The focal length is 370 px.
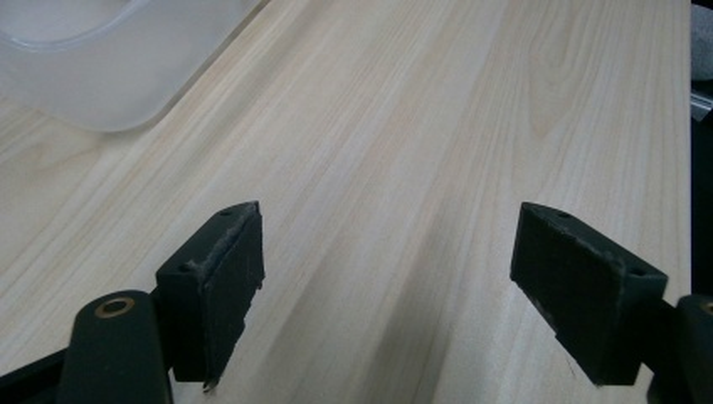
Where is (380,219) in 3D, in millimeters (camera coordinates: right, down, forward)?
(10, 7, 145)

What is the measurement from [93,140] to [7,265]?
0.182 feet

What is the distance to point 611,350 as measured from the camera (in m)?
0.069

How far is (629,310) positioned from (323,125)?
0.130 meters

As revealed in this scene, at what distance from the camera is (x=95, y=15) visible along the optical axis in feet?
0.607

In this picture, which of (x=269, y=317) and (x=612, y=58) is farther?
(x=612, y=58)

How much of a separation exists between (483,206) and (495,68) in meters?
0.084

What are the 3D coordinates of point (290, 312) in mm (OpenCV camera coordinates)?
(-23, 38, 127)

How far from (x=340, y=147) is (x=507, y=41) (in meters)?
0.119

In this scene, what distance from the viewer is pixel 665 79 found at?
0.642 feet

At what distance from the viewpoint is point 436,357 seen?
0.404ft

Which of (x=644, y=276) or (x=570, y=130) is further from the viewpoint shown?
(x=570, y=130)

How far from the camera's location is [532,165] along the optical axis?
0.534 ft

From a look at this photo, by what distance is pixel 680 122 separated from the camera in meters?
0.182

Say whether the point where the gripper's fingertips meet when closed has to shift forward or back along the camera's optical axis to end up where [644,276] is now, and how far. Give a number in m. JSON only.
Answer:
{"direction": "back", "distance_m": 0.049}

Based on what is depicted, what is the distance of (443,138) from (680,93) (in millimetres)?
137

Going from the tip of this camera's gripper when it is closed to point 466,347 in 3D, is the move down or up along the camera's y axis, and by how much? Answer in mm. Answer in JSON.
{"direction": "down", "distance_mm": 43}

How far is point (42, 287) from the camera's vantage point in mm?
124

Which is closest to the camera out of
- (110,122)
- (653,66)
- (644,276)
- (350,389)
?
(644,276)

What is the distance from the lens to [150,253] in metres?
0.132

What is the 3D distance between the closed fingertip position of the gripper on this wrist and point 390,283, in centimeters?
3.0

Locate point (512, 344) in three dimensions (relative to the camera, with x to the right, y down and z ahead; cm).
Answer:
(5.4, 4.9, 12.7)

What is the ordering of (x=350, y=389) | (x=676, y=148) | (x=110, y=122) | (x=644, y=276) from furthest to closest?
(x=676, y=148) → (x=110, y=122) → (x=350, y=389) → (x=644, y=276)

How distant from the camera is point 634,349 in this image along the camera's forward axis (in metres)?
0.068

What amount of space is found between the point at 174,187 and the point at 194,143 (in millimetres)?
22

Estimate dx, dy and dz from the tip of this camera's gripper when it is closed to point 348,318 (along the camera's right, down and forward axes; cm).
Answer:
(-1.2, 3.3, 1.3)

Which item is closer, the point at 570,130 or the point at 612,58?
the point at 570,130
